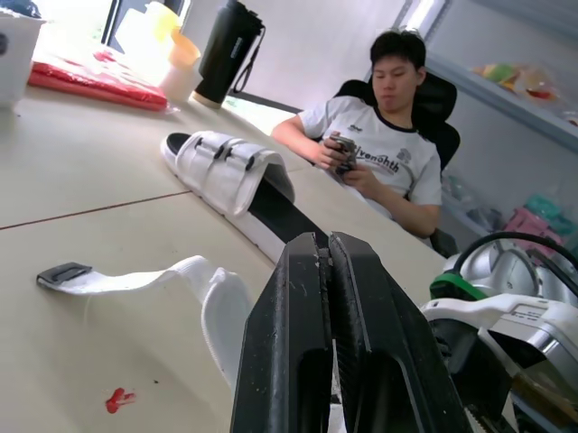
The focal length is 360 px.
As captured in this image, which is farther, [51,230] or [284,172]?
[284,172]

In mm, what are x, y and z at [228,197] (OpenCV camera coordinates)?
(-63, -22, 366)

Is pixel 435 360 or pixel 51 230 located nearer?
pixel 435 360

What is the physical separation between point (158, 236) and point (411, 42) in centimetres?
107.1

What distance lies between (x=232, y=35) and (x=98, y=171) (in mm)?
422

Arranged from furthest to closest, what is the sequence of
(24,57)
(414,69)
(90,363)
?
1. (414,69)
2. (24,57)
3. (90,363)

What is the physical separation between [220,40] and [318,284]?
66.8 cm

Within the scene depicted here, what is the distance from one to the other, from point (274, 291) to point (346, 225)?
1.478 ft

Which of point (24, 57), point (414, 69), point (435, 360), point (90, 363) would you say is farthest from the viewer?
point (414, 69)

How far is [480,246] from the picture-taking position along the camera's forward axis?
261 millimetres

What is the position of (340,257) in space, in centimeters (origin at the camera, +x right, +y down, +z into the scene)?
(1.1, 0.9, 8.0)

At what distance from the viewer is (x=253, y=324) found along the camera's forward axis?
0.066 m

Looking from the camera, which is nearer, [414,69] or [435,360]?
[435,360]

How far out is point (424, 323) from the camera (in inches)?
2.59

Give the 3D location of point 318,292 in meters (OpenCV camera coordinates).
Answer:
(0.005, 0.014, 0.068)

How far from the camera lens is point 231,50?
64.3 cm

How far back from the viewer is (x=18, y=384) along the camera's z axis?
6.22 inches

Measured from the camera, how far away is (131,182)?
340mm

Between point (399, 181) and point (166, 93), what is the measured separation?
75.9cm

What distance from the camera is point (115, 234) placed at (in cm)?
26.9

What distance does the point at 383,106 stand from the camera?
3.793ft

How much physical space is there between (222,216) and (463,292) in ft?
0.783

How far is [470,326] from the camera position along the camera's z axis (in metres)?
0.211
